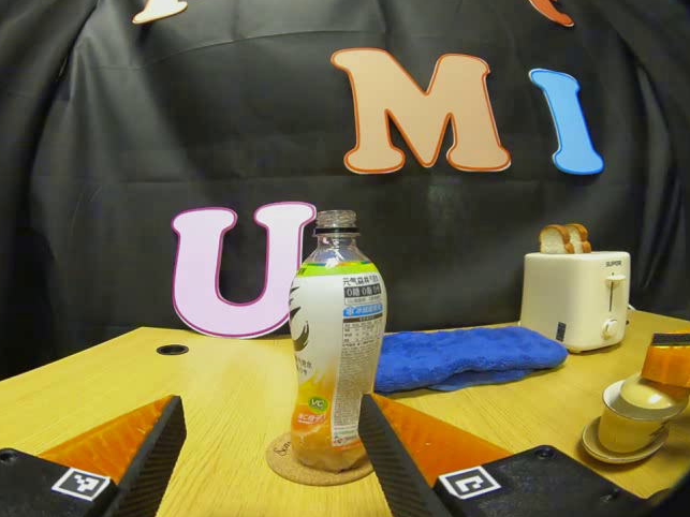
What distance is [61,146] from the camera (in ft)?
1.709

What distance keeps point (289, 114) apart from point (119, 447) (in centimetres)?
65.3

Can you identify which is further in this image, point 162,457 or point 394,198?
point 394,198

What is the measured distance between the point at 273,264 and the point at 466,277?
378mm

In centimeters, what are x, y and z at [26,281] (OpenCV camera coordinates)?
(-65.1, 6.0, 48.3)

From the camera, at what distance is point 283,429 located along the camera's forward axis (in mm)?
264

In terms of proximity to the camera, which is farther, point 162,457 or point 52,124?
point 52,124

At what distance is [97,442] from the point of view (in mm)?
77

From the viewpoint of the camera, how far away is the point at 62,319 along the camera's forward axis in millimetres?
531

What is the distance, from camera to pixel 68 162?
53.1 cm

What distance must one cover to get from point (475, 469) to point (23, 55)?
3.438 ft

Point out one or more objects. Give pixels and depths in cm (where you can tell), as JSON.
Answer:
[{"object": "teacup", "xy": [626, 427]}, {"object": "bottle", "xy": [337, 341], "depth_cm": 18.0}]

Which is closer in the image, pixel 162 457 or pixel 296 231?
pixel 162 457

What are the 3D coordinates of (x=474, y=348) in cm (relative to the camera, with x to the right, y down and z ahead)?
(16.7, 12.5, 39.9)

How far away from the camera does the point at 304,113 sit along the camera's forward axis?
60.4 cm

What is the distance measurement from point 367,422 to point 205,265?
0.560 meters

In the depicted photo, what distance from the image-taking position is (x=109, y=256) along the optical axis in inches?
22.85

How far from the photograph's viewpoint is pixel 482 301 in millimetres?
661
